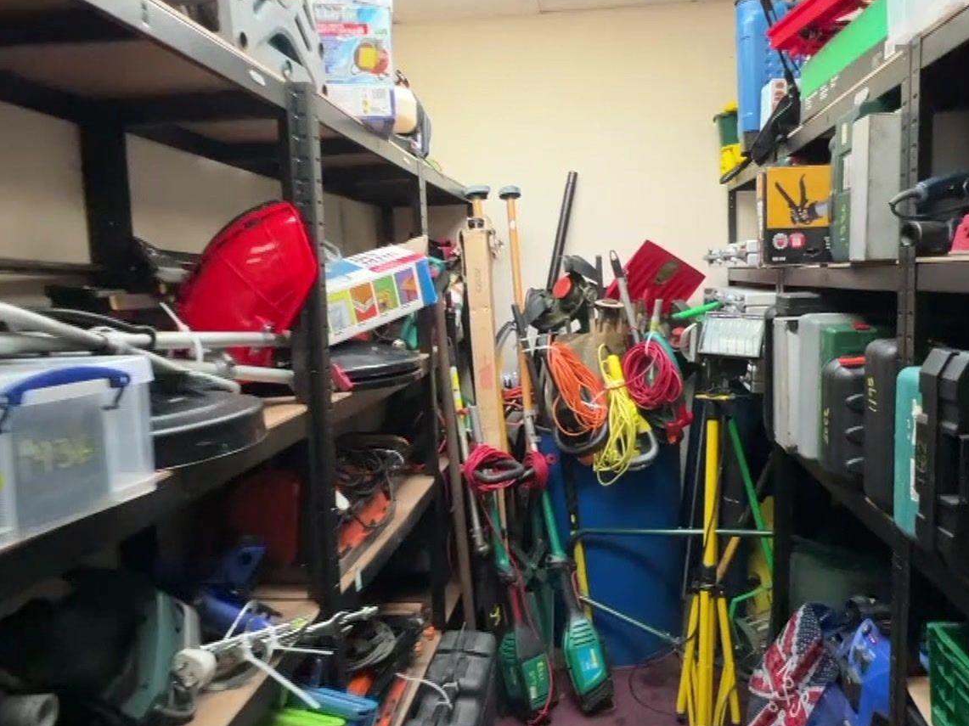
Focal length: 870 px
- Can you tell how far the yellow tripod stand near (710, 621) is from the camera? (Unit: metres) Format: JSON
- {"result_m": 2.99}
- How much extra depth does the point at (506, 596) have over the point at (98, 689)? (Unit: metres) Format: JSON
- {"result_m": 1.88}
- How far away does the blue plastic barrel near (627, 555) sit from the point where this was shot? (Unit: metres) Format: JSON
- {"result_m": 3.37}
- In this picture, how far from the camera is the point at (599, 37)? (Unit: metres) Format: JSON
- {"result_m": 3.68}
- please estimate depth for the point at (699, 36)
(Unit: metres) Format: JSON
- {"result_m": 3.64}
